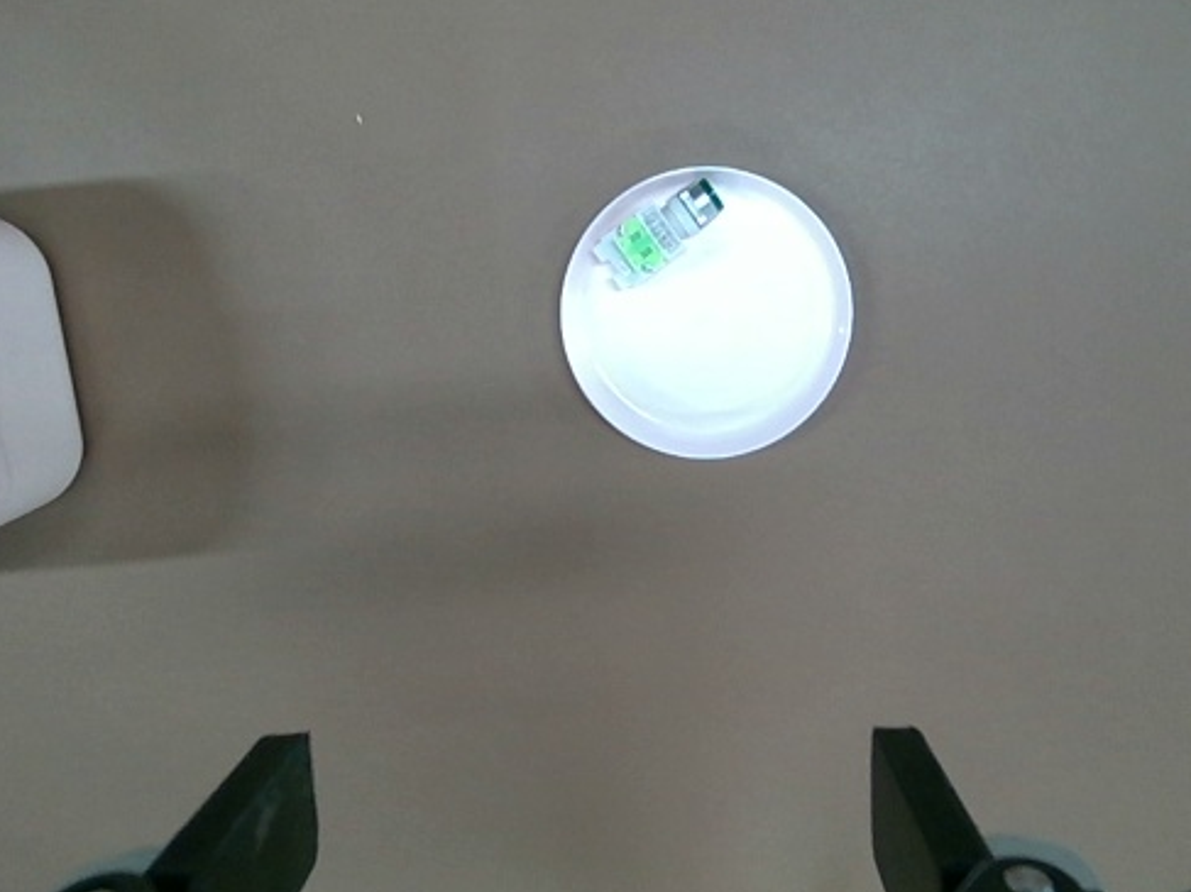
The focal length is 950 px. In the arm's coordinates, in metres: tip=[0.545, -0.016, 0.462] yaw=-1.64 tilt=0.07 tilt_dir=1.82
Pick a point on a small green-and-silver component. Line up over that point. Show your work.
Small green-and-silver component: pixel (661, 230)
Going straight down, the gripper lands at: (681, 398)
Error right in the image ≈ -0.010 m
Error up in the image ≈ 0.108 m
Image right, in the arm's axes = (cos(yaw), sin(yaw)) = (cos(-1.64), sin(-1.64)) = (-0.069, -0.998)
Image up, in the arm's axes = (-sin(yaw), cos(yaw)) = (0.998, -0.069)
Move = error right * image right + error up * image up = -0.010 * (-0.069, -0.998) + 0.108 * (0.998, -0.069) = (0.108, 0.003) m
Target = tip + move = (0.545, -0.016) + (0.108, 0.003) = (0.653, -0.013) m
Distance to move = sqrt(0.108^2 + 0.003^2) = 0.108 m
Already lined up (within 0.02 m)? 0.108 >= 0.02, so no
